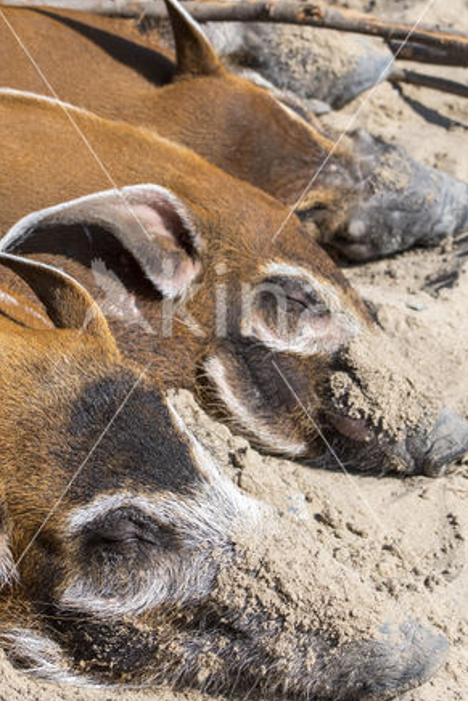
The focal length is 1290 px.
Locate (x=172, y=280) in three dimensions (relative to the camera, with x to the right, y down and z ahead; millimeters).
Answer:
(-156, -178, 3284)

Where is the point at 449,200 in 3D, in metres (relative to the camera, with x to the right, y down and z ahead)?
(0.70, -0.49, 4.19)

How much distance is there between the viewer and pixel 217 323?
3.33 m

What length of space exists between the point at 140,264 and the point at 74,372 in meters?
0.71

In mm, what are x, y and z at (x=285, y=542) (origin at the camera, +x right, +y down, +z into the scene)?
(103, 387, 2619)

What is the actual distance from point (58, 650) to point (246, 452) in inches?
29.6

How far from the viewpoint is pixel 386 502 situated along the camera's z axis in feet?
10.5

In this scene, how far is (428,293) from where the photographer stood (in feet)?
13.0

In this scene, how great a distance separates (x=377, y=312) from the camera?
373cm

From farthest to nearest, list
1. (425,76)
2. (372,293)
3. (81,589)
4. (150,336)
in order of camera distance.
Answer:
(425,76)
(372,293)
(150,336)
(81,589)

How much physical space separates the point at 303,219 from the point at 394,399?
84cm

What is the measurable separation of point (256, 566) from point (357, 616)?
0.22 m

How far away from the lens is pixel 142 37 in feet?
14.2

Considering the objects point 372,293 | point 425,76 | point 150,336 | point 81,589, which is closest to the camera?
point 81,589

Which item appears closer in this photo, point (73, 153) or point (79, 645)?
point (79, 645)

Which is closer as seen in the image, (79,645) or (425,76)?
(79,645)

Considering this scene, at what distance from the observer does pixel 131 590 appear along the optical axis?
250 centimetres

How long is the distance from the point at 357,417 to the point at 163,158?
87 centimetres

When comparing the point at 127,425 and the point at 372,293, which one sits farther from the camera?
the point at 372,293

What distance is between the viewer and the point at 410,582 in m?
2.87

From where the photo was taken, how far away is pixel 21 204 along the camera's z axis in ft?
10.4

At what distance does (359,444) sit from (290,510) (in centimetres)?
46

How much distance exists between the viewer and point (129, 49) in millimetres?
4078
